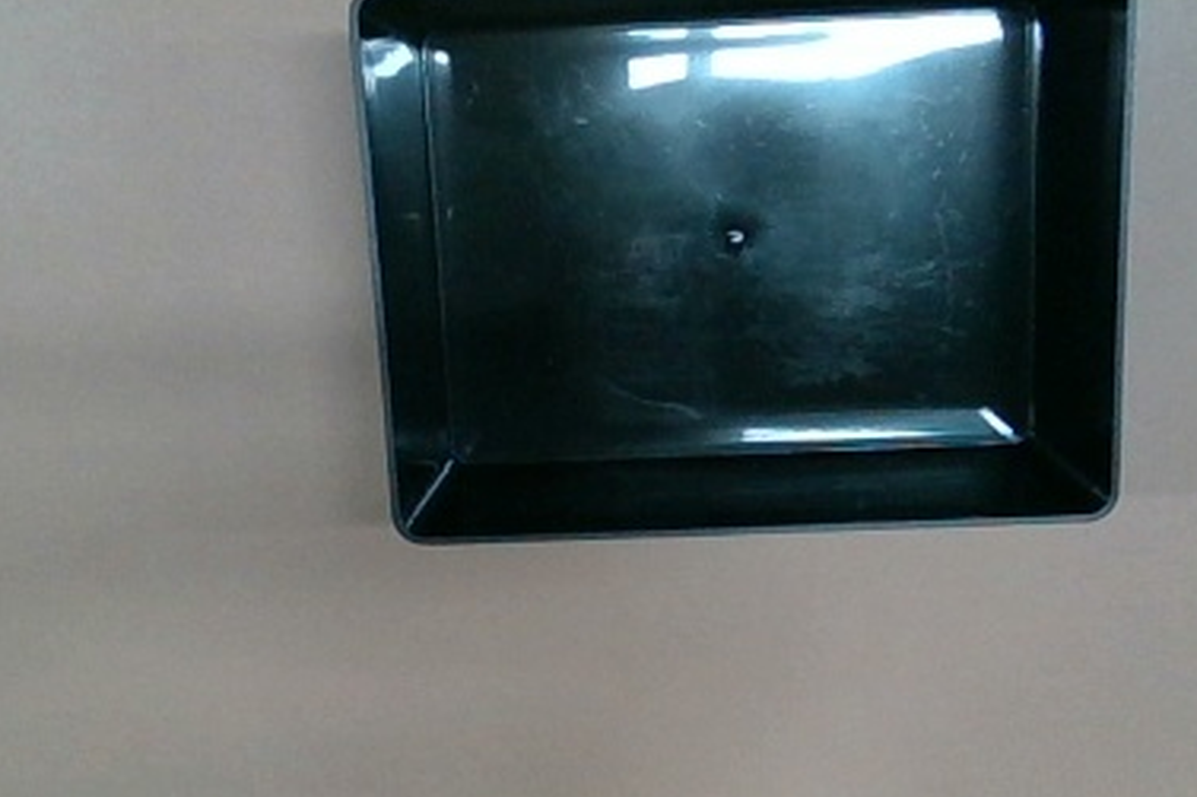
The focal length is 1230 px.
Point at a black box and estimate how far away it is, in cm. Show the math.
Pixel: (395, 296)
Opposite edges: (374, 263), (1123, 233)
Apparent size = √((1123 - 374)² + (263 - 233)²) = 750 px
True size ≈ 33.4 cm
Depth = focal length · true size / apparent size = 1230 · 33.4 / 750 = 54.8 cm
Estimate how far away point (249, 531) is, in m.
0.658
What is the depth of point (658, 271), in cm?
62.1
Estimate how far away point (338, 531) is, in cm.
65.6
